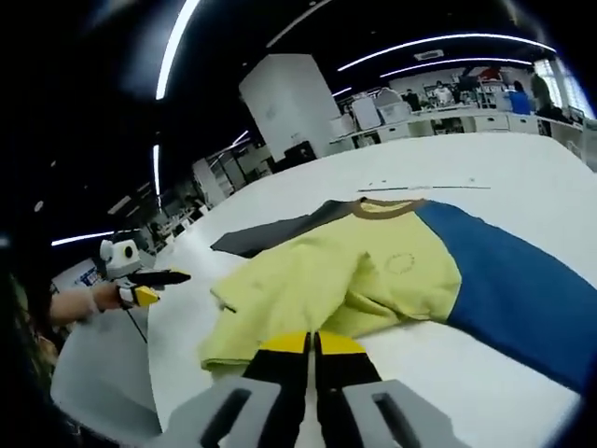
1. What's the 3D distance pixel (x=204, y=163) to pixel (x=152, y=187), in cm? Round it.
approx. 180 centimetres
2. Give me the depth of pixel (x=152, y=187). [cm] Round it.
approx. 426 centimetres
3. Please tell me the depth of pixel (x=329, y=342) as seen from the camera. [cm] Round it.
approx. 9 centimetres
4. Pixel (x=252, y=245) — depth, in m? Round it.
approx. 0.42 metres
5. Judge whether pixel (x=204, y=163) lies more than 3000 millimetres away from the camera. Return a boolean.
true
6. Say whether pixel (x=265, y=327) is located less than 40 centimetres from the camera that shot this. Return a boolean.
true
